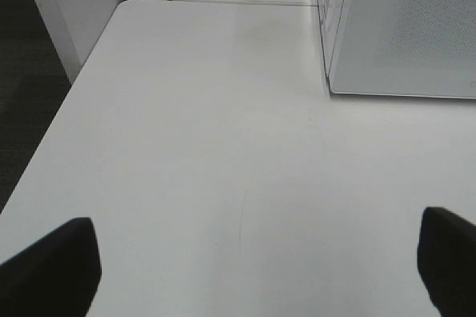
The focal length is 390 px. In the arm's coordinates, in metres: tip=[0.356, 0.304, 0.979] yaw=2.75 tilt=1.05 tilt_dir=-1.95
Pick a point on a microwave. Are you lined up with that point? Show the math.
Microwave: at (417, 32)
Spot straight below the gripper: below the image
Gap right in the image ≈ 0.188 m
Gap up in the image ≈ 0.326 m
Image right, in the arm's axes = (cos(yaw), sin(yaw)) = (cos(2.75), sin(2.75)) = (-0.924, 0.382)
Image up, in the arm's axes = (-sin(yaw), cos(yaw)) = (-0.382, -0.924)
Move = gap right × image right + gap up × image up = 0.188 × (-0.924, 0.382) + 0.326 × (-0.382, -0.924) = (-0.298, -0.229) m
Goal = tip + move = (0.356, 0.304) + (-0.298, -0.229) = (0.058, 0.075) m
Distance to move = √((-0.298)² + (-0.229)²) = 0.376 m
Lined up (within 0.02 m)? 0.376 ≥ 0.02, so no
